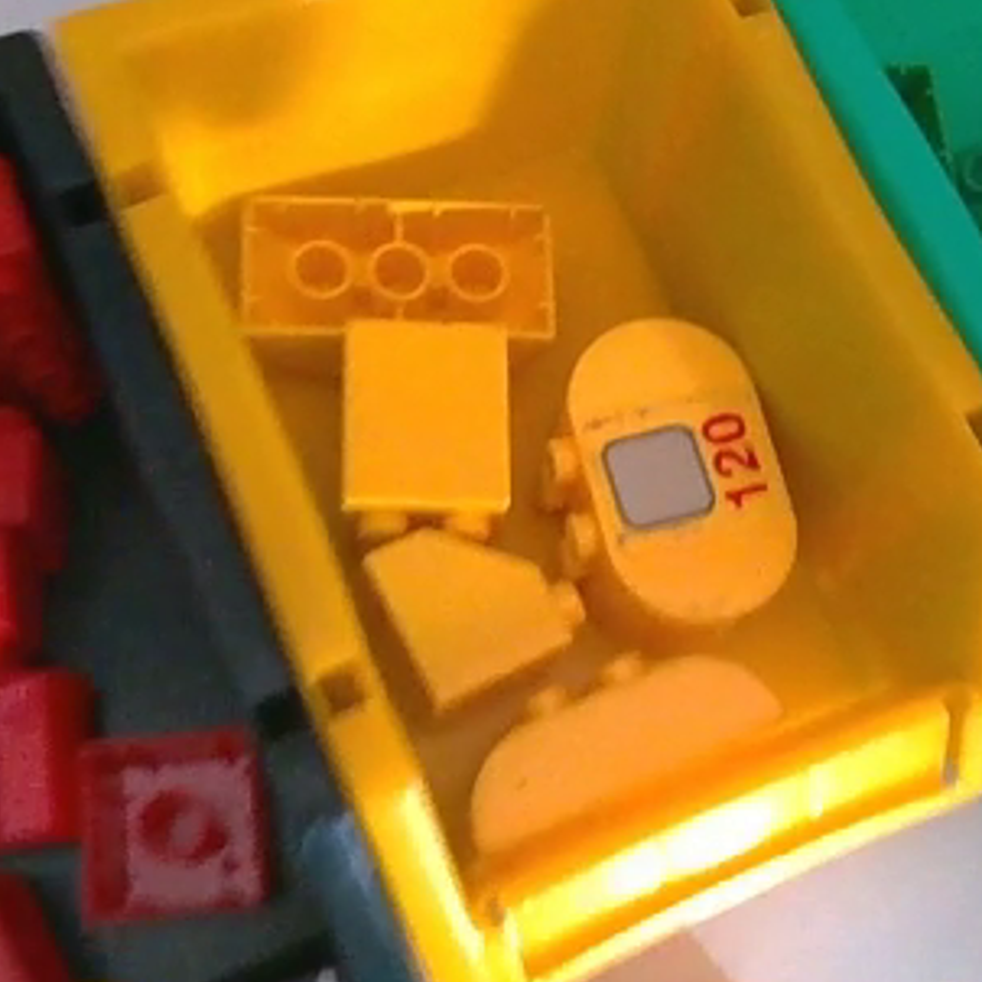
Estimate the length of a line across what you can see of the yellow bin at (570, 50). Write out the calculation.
Physical span ≈ 12.1 cm
Opposite edges: (245, 536), (903, 247)
Span in the image = √((903 − 245)² + (536 − 247)²) = 719 px
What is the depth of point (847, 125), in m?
0.22
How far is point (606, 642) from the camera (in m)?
0.26
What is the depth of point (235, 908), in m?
0.24
